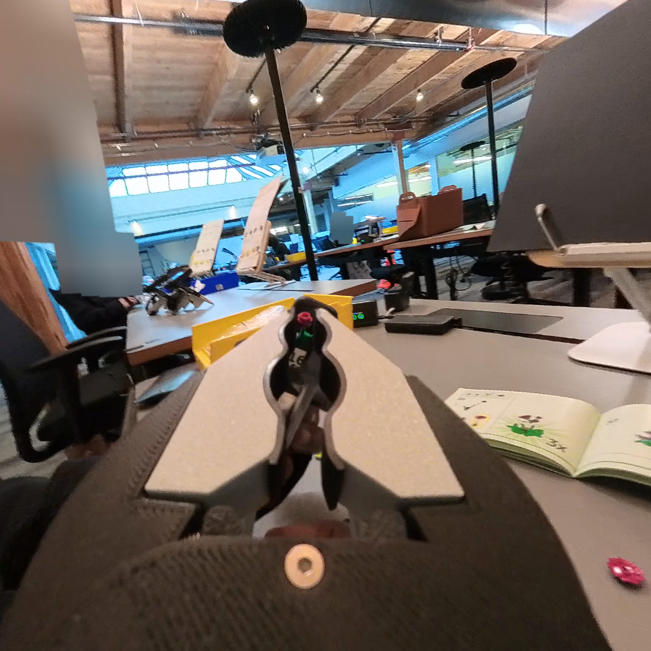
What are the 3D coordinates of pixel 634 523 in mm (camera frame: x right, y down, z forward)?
(199, 130, 219)

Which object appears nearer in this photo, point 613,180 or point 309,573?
point 309,573

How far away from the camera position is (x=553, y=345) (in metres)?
0.50

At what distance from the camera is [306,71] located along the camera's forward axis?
15.687 ft

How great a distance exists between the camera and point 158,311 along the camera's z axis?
1.44 metres

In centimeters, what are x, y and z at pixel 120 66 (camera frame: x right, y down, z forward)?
(-235.0, -292.9, 374.7)

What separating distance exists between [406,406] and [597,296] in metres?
3.46

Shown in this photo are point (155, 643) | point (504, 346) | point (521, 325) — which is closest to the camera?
point (155, 643)

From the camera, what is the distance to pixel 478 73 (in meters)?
2.84

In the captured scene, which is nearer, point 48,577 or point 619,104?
point 48,577

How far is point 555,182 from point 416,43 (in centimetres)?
506.6

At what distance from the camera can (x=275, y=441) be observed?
0.07 m

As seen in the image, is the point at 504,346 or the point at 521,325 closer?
the point at 504,346

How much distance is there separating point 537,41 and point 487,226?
545.7 cm

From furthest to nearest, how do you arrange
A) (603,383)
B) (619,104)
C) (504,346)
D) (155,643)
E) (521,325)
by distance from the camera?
(521,325)
(504,346)
(619,104)
(603,383)
(155,643)

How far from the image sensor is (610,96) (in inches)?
16.46

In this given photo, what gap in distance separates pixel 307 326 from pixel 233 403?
6.1cm

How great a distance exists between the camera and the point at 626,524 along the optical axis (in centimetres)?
21.9

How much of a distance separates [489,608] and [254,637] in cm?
3.2

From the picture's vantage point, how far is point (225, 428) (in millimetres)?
75

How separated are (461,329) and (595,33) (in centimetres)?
42.8

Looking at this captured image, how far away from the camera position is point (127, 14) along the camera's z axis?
302.0 cm

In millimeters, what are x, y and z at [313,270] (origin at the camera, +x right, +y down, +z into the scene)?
(-76, -298, 1870)
